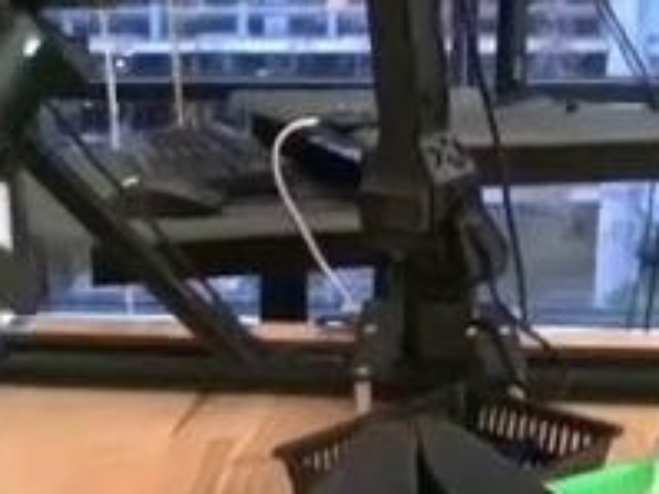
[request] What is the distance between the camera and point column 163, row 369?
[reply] Looks like 82.0 centimetres.
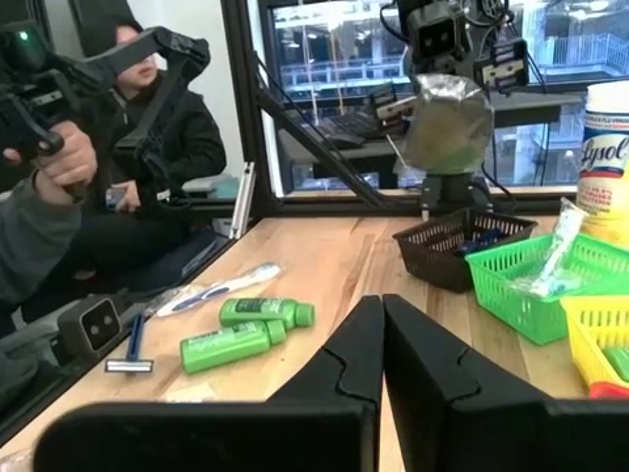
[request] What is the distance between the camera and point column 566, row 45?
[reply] Looks like 301.0 centimetres.
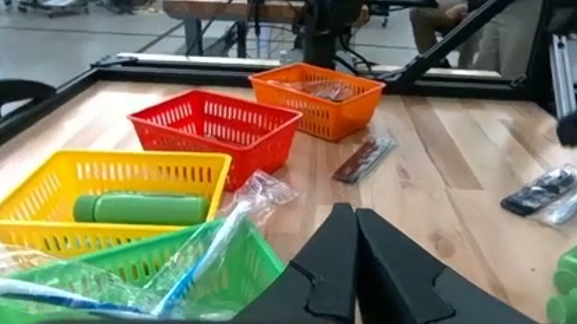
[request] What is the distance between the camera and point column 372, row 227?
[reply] Looks like 9.1 centimetres.
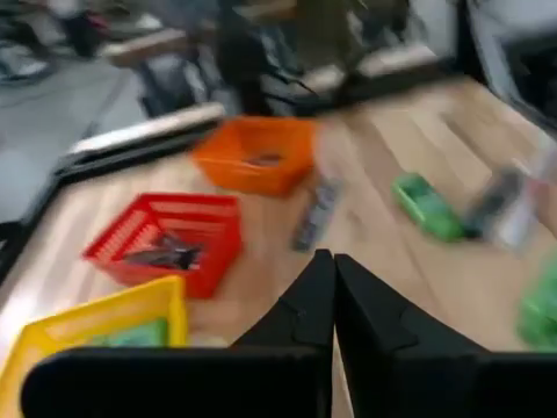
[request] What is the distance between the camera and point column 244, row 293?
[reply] Looks like 41.5 centimetres.
